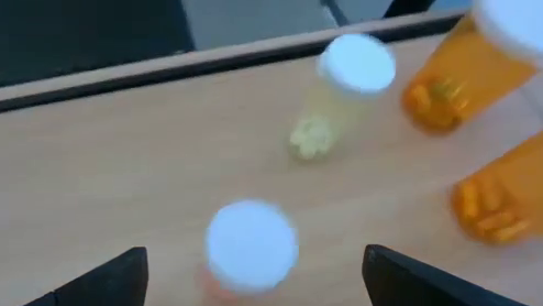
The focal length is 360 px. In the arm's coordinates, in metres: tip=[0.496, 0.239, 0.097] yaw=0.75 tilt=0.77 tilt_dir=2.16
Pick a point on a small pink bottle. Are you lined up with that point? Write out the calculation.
Small pink bottle: pixel (246, 251)
Where the gripper would land if lowered vertically: (255, 262)
Offset right in the image ≈ -0.006 m
Offset up in the image ≈ 0.000 m
Image right, in the arm's axes = (cos(yaw), sin(yaw)) = (cos(0.75), sin(0.75)) = (0.732, 0.682)
Image up, in the arm's axes = (-sin(yaw), cos(yaw)) = (-0.682, 0.732)
Move = offset right * image right + offset up * image up = -0.006 * (0.732, 0.682) + 0.000 * (-0.682, 0.732) = (-0.004, -0.004) m
Target = tip + move = (0.496, 0.239) + (-0.004, -0.004) = (0.492, 0.235) m
Distance to move = sqrt((-0.004)^2 + (-0.004)^2) = 0.006 m
Lined up (within 0.02 m)? 0.006 < 0.02, so yes
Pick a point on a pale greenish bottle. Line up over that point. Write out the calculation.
Pale greenish bottle: pixel (339, 93)
Where the gripper would land if lowered vertically: (255, 262)
Offset right in the image ≈ 0.032 m
Offset up in the image ≈ 0.062 m
Image right, in the arm's axes = (cos(yaw), sin(yaw)) = (cos(0.75), sin(0.75)) = (0.732, 0.682)
Image up, in the arm's axes = (-sin(yaw), cos(yaw)) = (-0.682, 0.732)
Move = offset right * image right + offset up * image up = 0.032 * (0.732, 0.682) + 0.062 * (-0.682, 0.732) = (-0.019, 0.067) m
Target = tip + move = (0.496, 0.239) + (-0.019, 0.067) = (0.477, 0.306) m
Distance to move = sqrt((-0.019)^2 + 0.067^2) = 0.070 m
Lined up before the move (within 0.02 m)? 0.070 >= 0.02, so no
